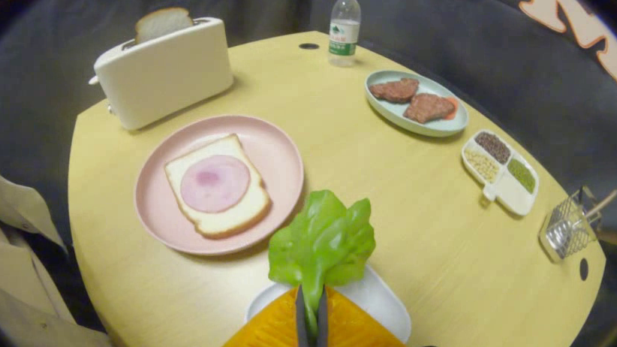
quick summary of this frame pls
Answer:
A gripper holds a leafy green over a yellow table set with a toaster, a bottle, and several plates and trays of food.
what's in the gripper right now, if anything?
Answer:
It's holding a green lettuce leaf.
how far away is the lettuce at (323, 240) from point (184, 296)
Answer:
17 cm or so.
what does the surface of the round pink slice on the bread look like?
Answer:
It's mostly smooth and pale pink with a darker pink patch near the middle.
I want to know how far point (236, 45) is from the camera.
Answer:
It's 72 cm away.
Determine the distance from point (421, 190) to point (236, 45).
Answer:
About 80 cm apart.
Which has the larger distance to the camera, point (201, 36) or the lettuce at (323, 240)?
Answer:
Point (201, 36) is more distant.
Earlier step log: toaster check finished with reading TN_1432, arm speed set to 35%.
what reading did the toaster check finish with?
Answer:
TN_1432
